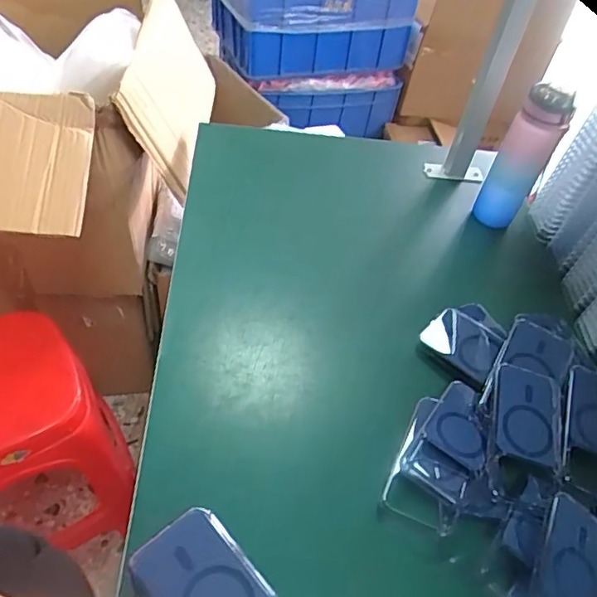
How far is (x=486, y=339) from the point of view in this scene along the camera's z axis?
65.7cm

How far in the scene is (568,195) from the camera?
0.828 metres

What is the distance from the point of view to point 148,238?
107.2 centimetres

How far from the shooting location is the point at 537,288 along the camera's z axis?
0.812 meters

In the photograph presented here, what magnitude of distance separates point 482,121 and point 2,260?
0.879m

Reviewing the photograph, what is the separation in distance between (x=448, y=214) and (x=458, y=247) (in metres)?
0.073

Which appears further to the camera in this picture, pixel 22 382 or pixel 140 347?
pixel 140 347

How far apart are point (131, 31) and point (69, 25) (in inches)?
9.31

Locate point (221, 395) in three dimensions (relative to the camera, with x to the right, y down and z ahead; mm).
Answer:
(-85, 107, 596)

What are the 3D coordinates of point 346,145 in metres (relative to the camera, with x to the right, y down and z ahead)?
(0.083, -0.265, 0.933)

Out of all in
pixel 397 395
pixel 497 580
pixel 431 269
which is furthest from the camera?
pixel 431 269

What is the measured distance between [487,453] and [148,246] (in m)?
0.756

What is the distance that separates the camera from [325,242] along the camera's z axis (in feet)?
2.690

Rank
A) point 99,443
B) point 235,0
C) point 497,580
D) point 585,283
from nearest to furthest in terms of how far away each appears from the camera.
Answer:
point 497,580
point 585,283
point 99,443
point 235,0

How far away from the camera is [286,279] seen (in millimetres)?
779

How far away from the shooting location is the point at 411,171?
0.941 meters

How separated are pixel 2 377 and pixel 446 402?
0.731 m

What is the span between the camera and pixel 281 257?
2.679 ft

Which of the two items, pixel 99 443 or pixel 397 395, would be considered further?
pixel 99 443

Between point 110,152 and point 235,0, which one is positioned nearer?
point 110,152

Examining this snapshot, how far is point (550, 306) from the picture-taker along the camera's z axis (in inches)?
31.46

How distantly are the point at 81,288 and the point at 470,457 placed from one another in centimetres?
77.6

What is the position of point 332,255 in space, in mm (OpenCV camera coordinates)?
(51, -64, 804)
